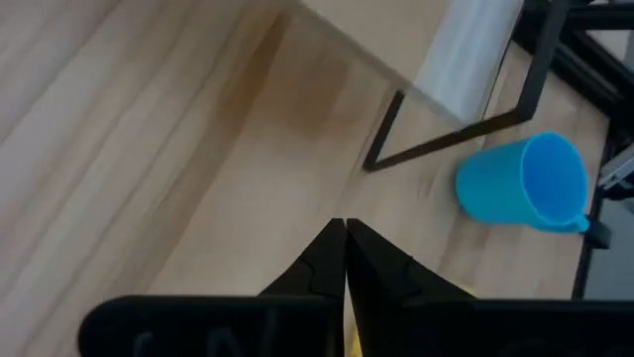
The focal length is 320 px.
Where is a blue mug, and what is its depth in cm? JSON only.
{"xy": [520, 178], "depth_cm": 27.6}
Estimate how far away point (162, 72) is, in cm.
28.1
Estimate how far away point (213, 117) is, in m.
0.290
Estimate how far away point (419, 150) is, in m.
0.240
